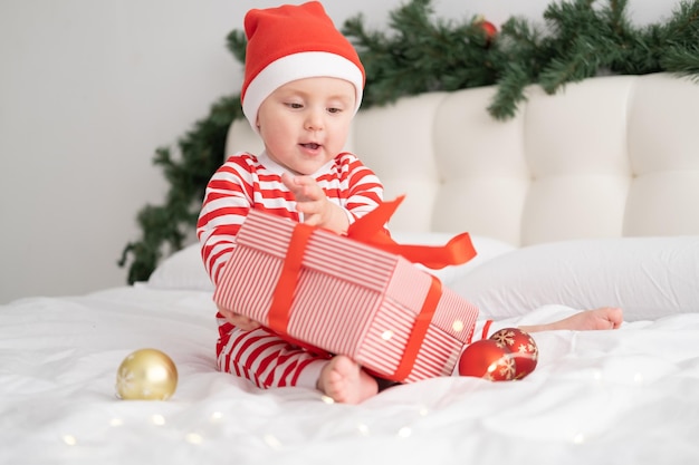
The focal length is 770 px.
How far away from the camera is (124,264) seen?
2875mm

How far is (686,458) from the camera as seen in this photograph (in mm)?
682

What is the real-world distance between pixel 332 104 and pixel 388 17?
1.32 m

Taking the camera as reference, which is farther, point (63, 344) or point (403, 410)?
point (63, 344)

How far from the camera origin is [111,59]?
3.15 meters

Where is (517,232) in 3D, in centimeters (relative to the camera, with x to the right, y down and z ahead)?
(46, 0, 214)

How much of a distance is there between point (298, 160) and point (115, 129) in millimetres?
2067

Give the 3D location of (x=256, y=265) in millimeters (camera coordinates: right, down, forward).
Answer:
(-118, 43, 983)

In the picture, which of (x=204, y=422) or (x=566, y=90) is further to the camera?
(x=566, y=90)

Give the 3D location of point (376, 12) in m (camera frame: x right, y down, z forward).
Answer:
(0.09, -0.74, 2.59)

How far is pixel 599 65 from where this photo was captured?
80.7 inches

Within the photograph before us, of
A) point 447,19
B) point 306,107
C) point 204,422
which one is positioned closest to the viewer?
point 204,422

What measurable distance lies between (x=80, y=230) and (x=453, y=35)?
181 cm

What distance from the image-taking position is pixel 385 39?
7.91ft

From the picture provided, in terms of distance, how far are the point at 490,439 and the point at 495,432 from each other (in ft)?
0.04

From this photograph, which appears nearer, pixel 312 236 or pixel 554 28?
pixel 312 236

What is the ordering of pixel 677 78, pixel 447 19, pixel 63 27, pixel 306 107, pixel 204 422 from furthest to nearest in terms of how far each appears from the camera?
pixel 63 27, pixel 447 19, pixel 677 78, pixel 306 107, pixel 204 422

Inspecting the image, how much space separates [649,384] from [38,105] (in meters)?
2.97

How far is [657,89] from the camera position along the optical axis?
6.26ft

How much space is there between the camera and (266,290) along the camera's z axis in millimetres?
968

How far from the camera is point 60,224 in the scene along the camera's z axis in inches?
128

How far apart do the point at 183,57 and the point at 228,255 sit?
2.03m

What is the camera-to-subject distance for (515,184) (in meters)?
2.17
